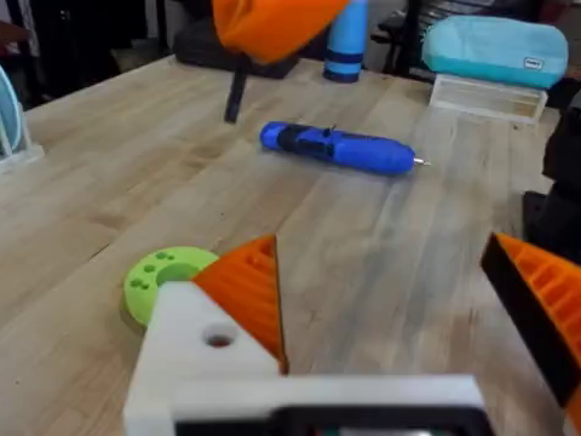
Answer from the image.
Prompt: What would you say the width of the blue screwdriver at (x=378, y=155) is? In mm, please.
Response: 42 mm

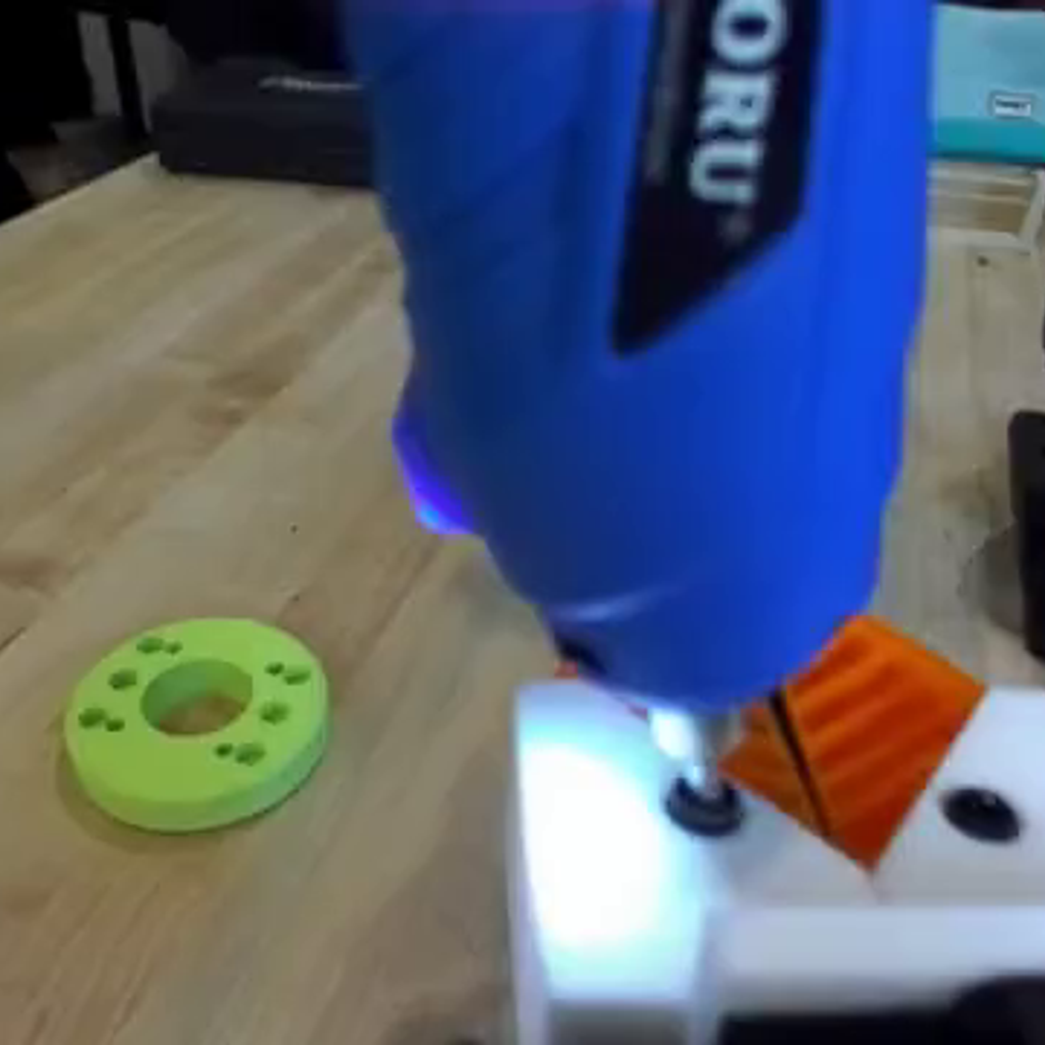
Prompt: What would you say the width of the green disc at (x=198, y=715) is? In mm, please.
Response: 87 mm

